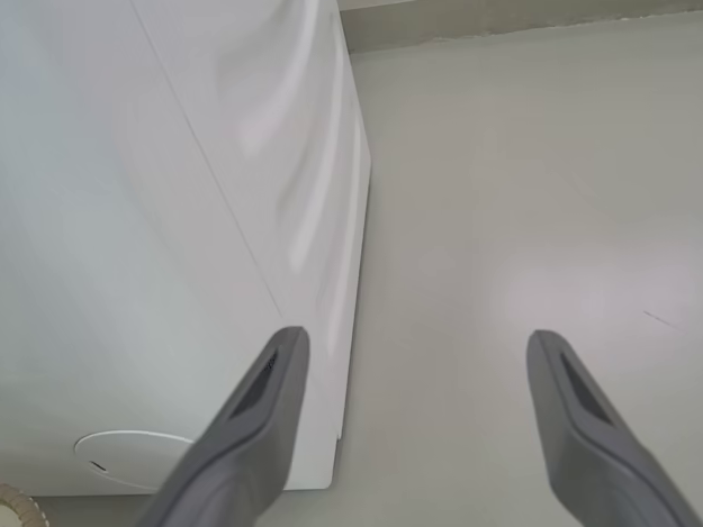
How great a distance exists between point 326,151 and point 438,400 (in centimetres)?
22.3

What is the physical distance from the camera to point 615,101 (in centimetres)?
67.2

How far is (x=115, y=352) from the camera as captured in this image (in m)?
0.274

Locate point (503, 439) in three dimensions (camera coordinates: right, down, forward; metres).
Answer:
(0.113, 0.131, 0.401)

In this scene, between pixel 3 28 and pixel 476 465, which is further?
pixel 476 465

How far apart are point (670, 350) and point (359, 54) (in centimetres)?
68.2

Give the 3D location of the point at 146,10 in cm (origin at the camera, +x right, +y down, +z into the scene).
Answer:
(-7.6, -9.4, 20.7)

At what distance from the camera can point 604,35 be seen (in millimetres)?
789

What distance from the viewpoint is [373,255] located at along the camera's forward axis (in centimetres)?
57.1

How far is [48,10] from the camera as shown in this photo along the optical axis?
162 millimetres

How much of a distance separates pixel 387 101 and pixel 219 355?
59.2cm

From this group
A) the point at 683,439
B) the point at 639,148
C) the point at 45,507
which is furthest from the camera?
the point at 639,148

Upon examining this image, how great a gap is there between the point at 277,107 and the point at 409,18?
1.908 ft

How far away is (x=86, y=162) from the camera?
19.1cm

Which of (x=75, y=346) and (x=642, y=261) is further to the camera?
(x=642, y=261)

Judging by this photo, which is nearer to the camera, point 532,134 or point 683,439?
point 683,439

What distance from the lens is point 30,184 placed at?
0.201m

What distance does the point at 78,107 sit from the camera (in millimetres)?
176

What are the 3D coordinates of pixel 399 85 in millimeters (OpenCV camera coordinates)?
(73, -264, 808)

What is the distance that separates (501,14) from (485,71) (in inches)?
4.27

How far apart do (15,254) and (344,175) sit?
31.6cm

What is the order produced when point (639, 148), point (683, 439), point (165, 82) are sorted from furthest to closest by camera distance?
point (639, 148) > point (683, 439) > point (165, 82)

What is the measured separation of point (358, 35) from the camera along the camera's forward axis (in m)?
0.851
